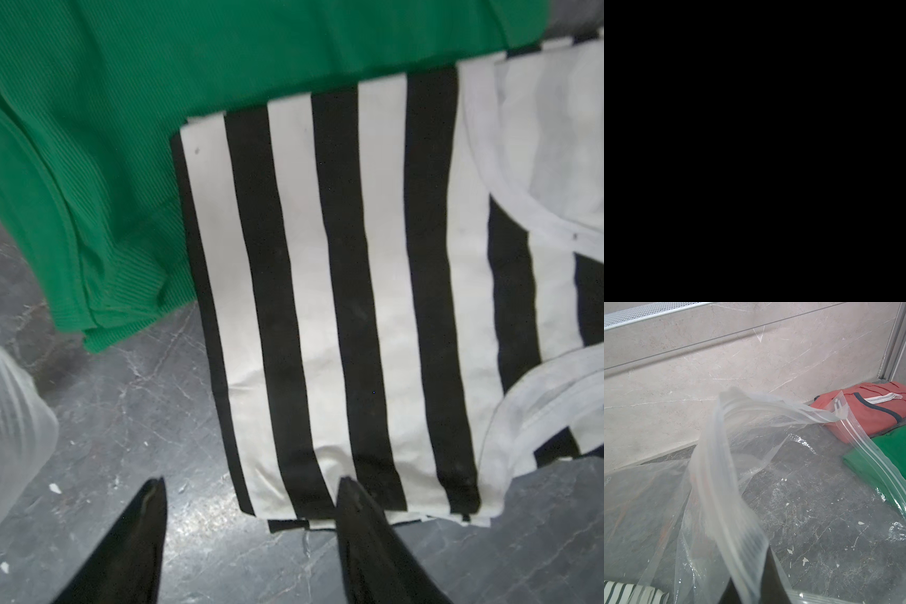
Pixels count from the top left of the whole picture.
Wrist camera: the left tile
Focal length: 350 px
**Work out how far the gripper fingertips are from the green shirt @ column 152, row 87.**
Distance is 17.2 cm.

